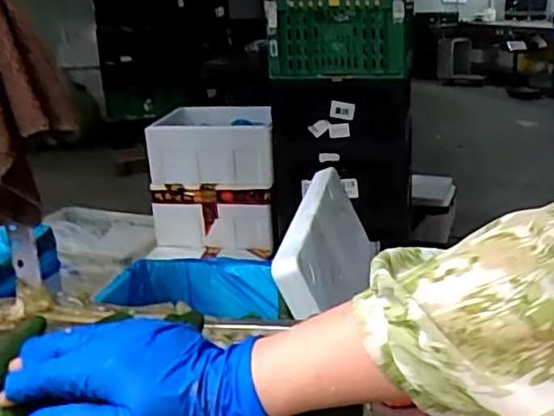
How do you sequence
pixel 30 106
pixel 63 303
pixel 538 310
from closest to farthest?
pixel 538 310 < pixel 30 106 < pixel 63 303

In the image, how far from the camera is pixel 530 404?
0.279 metres

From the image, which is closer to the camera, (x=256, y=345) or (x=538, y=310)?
(x=538, y=310)

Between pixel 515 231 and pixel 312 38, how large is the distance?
152.7cm

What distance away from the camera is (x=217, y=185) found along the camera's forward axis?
89.50 inches

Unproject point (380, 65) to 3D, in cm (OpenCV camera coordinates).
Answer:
(29.6, -40.7, 164.0)

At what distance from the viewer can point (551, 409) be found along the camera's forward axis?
27.4 centimetres

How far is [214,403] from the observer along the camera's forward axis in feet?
1.144

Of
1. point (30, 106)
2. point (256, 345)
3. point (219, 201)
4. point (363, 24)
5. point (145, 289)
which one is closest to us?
point (256, 345)

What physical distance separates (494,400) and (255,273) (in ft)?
3.029

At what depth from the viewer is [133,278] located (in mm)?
1224

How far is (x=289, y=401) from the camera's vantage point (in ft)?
1.130

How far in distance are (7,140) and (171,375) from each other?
43.0 centimetres

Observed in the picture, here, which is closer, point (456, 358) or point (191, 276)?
point (456, 358)

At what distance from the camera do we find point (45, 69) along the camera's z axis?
70.5cm

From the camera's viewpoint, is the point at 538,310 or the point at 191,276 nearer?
the point at 538,310

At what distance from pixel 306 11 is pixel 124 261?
4.262 feet

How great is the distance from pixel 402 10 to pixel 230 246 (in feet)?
3.933

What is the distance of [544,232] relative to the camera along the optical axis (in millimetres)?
290

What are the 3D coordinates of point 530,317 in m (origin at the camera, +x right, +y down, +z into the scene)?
(0.123, 0.054, 0.273)

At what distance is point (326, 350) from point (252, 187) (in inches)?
76.06

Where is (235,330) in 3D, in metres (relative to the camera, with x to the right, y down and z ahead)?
(-0.047, 0.148, 0.735)

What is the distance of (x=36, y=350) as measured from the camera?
1.315 ft
